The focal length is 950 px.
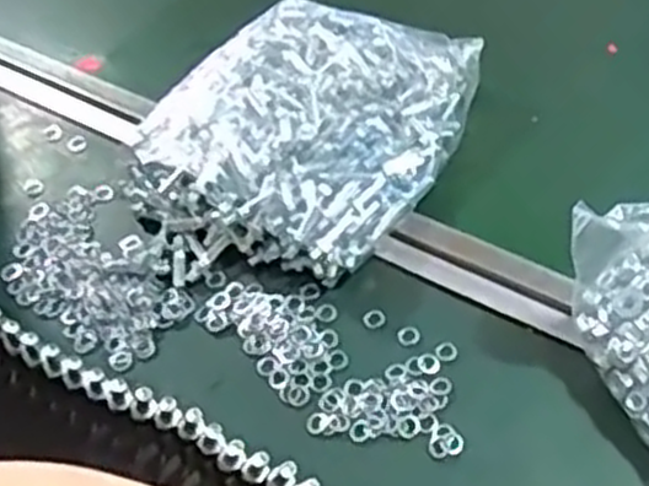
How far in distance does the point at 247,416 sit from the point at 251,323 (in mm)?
59

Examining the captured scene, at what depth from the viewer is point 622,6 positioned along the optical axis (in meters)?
0.706

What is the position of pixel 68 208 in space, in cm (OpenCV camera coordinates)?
(-16.7, -2.4, 66.7)

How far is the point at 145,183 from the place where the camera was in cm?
64.0

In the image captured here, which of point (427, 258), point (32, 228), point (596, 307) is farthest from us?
point (32, 228)

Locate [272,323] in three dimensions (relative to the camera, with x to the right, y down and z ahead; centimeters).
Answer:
(-3.0, 4.8, 58.1)

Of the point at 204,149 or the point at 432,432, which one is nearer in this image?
the point at 432,432

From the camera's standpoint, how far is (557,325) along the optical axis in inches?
21.29

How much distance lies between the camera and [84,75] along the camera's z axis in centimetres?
72.2

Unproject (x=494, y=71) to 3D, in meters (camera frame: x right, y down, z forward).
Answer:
(0.125, -0.127, 0.689)

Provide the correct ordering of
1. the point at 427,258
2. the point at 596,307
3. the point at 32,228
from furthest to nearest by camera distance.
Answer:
the point at 32,228 → the point at 427,258 → the point at 596,307

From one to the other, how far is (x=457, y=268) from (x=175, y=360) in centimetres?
17.7

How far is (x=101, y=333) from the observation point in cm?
59.8

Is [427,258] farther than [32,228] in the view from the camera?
No

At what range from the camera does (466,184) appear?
2.055 ft

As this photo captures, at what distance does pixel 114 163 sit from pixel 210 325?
15.3 centimetres

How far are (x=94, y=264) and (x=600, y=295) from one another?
31.7cm

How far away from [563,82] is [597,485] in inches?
12.20

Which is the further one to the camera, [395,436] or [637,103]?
[637,103]

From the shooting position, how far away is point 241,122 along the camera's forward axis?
63.4 cm

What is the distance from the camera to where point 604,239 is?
48.8 centimetres

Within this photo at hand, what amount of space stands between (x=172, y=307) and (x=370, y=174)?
147 millimetres

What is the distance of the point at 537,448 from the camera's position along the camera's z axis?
511 millimetres
